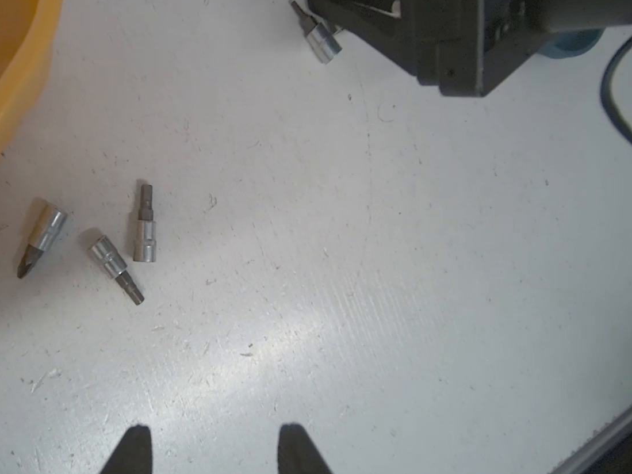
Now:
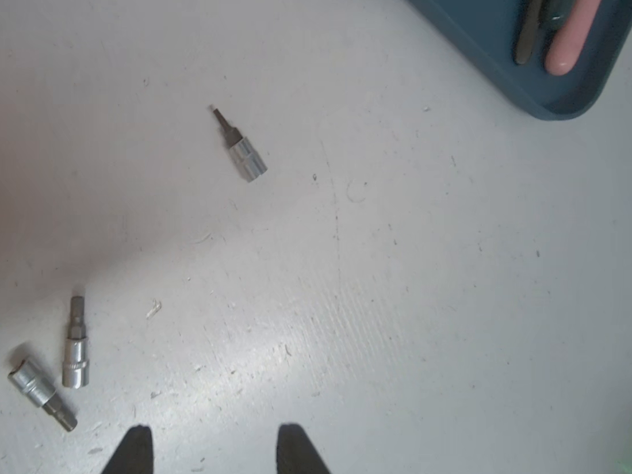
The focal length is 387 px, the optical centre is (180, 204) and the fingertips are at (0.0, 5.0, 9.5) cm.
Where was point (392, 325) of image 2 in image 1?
[417, 237]
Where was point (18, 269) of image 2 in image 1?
[95, 158]
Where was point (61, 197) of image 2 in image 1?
[133, 98]
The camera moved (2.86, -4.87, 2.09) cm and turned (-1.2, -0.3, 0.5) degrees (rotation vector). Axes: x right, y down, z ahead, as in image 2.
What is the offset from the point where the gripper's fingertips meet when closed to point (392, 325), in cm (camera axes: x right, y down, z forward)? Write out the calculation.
Same point in image 1: (417, 237)
Lens distortion: small
Without the rotation = (417, 237) rotated by (1.2, 0.3, -0.5) degrees = (420, 227)
Shift in y = 227 - 325 = -98 px
Pixels from centre = 227 - 204 = 23 px
Depth = (focal length · move down - pixels from centre · move ahead) / shift = (387 · (-4.87) - 23 · 2.09) / (-98) = (-1884.69 - 48.07) / (-98) = -1932.76 / (-98) = 19.7 cm
Right of the camera ≈ 10.7 cm
Down from the camera ≈ 5.7 cm
Offset = (right, down, depth) - fingertips = (10.7, 5.7, 19.7) - (0.0, 5.0, 9.5) = (10.7, 0.7, 10.2) cm
Is that point where the fingertips would close? no
